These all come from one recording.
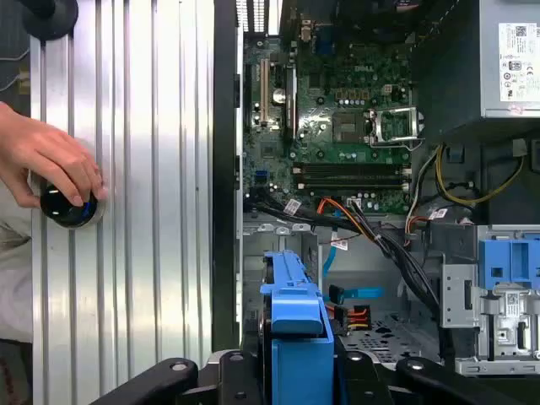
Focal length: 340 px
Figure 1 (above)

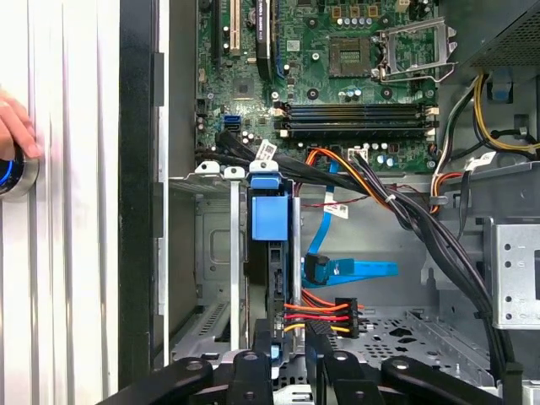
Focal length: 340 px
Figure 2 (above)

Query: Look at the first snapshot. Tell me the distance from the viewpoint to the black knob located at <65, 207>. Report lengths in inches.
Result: 17.0 in.
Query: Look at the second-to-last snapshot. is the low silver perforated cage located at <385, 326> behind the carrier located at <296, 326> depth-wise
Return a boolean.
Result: True
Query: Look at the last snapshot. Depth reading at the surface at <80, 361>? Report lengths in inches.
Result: 14.7 in.
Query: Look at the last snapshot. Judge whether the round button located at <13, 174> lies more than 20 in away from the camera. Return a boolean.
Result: False
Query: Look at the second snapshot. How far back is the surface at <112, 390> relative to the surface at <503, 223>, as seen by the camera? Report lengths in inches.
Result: 5.2 in.
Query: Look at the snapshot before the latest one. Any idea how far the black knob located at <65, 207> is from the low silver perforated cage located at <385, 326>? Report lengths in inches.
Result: 17.7 in.
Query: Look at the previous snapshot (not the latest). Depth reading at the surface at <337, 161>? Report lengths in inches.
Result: 18.5 in.
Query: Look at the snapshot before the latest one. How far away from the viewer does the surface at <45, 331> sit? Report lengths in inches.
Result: 18.7 in.
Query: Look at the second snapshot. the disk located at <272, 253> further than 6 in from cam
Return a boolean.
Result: True
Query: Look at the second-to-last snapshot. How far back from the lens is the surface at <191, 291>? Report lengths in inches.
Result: 19.0 in.
